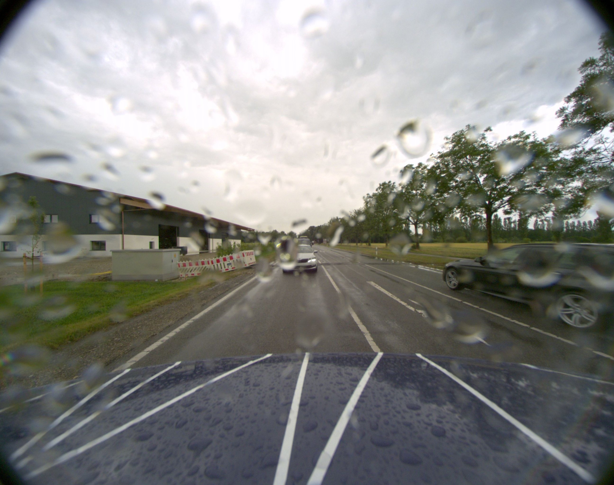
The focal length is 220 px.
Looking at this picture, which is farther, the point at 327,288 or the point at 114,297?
the point at 114,297

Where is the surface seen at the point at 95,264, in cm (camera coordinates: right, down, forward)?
(-2022, 188, 2047)

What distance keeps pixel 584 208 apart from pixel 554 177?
3.60m

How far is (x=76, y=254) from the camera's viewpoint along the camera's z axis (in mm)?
27549

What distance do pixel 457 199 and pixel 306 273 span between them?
58.8ft

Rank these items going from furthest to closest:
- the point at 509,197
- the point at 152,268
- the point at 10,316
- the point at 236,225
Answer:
the point at 236,225
the point at 509,197
the point at 152,268
the point at 10,316

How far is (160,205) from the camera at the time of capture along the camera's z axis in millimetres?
28112

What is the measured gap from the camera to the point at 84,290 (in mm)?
9870

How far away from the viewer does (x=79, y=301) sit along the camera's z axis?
8.25 meters

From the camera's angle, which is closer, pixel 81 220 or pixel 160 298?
pixel 160 298

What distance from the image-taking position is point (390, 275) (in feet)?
33.6

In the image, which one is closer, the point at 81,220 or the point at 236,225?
the point at 81,220

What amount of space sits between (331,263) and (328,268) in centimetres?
248

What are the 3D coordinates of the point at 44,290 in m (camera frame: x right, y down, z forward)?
(-12.01, 2.07, 9.83)

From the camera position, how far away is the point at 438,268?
41.1ft

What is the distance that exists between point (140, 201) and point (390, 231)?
1725 inches

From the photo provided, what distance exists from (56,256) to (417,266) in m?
41.5

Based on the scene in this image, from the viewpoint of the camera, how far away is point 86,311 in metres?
7.16

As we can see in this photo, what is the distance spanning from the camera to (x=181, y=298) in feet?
23.3

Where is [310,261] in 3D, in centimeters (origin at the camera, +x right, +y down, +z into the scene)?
(11, 82, 1077)

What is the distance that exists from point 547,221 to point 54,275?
36.7 meters

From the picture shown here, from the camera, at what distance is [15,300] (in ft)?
26.6

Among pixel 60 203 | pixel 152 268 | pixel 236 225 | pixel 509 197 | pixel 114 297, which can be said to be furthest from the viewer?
pixel 236 225
